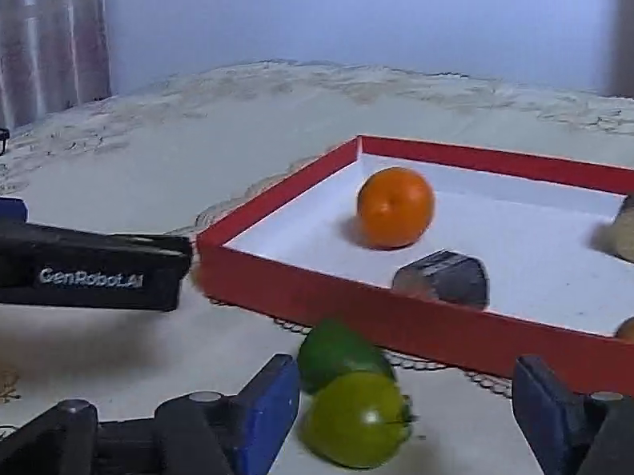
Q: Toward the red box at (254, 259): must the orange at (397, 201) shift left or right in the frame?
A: Left
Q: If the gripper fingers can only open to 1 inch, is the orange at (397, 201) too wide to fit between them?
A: Yes
